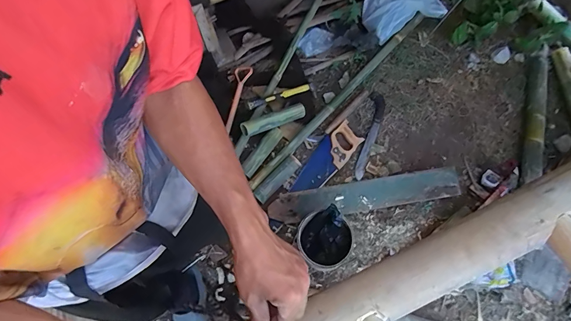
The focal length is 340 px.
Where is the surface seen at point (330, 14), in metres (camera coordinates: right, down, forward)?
(0.206, -0.673, 1.587)

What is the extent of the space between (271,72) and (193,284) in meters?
0.960

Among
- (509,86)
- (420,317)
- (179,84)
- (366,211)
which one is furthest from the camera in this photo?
(509,86)

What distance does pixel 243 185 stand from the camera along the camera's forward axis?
406 millimetres

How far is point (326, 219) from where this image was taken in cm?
112.3

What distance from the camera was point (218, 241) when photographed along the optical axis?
1.305 m

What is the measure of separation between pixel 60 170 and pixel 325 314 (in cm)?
33.6

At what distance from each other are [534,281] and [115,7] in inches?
58.49

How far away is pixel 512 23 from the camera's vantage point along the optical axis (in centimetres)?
139.6

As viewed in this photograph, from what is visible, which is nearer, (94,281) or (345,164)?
(94,281)

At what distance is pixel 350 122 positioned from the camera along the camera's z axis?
1.463 m

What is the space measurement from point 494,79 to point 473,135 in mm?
300

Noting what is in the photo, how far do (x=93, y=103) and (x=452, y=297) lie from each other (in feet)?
4.270

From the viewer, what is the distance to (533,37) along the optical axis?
1.449 metres

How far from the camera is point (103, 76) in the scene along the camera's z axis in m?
0.276

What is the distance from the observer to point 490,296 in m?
1.193

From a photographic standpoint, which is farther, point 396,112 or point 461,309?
point 396,112

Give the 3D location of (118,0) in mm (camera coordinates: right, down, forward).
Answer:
(-123, -117, 253)

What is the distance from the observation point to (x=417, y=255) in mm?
466

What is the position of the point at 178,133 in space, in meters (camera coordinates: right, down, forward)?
(-0.122, -0.031, 0.391)

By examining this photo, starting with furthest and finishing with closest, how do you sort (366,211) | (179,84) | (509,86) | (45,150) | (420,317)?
(509,86) > (366,211) > (420,317) > (179,84) > (45,150)

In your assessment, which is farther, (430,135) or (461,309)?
(430,135)

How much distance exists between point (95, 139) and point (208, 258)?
106.0 centimetres
